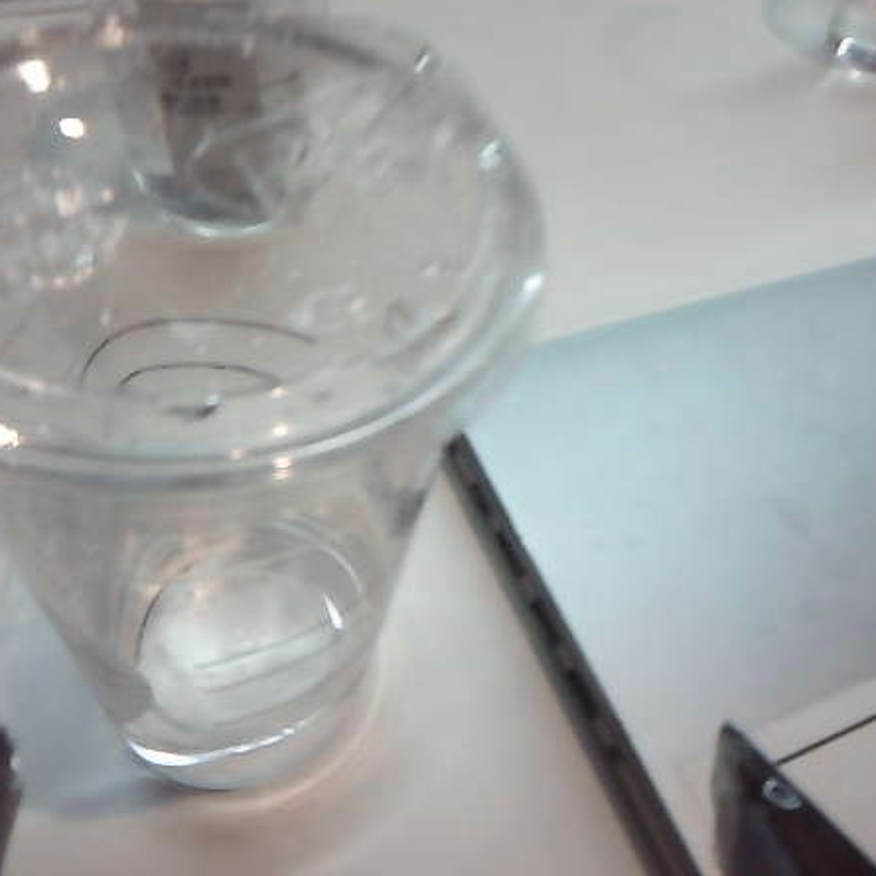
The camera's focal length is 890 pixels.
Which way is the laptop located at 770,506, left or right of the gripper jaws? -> Right
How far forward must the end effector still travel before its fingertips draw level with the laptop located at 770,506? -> 15.4 centimetres
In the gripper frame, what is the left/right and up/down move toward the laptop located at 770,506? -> 10.3 centimetres right, then 7.5 centimetres down
